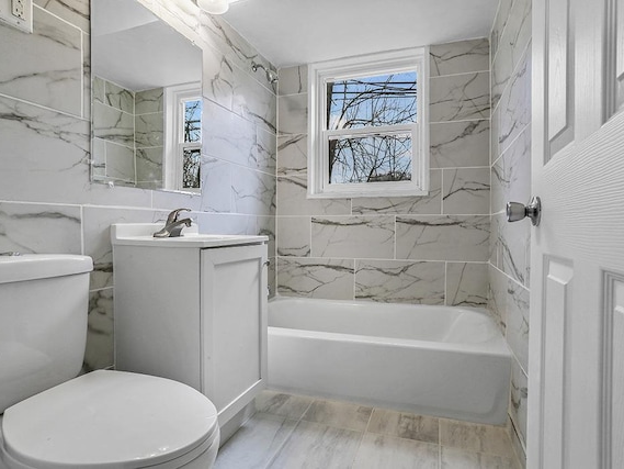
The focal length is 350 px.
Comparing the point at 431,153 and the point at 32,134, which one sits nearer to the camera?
the point at 32,134

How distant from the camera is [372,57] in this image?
106 inches

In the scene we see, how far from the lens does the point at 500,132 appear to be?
6.63 feet

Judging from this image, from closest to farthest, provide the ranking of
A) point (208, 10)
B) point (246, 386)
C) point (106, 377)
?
point (106, 377) < point (246, 386) < point (208, 10)

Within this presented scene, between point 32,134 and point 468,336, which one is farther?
point 468,336

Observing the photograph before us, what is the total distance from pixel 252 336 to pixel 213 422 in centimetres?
66

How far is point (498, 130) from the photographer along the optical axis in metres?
2.09

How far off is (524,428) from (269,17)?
8.55ft

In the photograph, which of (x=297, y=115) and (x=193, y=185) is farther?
(x=297, y=115)

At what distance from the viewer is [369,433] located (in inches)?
65.8

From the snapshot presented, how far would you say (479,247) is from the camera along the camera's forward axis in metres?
2.45

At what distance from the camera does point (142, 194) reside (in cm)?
167

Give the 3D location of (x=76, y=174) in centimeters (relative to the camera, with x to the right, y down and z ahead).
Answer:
(-90, -23, 139)

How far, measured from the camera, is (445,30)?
2.34m

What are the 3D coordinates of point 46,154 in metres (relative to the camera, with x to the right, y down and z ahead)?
(-0.94, -0.28, 1.29)

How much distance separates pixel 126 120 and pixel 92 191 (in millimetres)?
377

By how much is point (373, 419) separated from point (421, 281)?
3.62ft

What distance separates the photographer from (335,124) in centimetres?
290

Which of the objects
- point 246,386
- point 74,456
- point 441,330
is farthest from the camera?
point 441,330

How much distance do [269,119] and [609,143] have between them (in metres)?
2.64

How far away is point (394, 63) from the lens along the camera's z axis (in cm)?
268

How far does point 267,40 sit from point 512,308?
7.65 ft

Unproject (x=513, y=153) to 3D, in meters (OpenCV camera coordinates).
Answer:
(0.99, -0.40, 1.68)
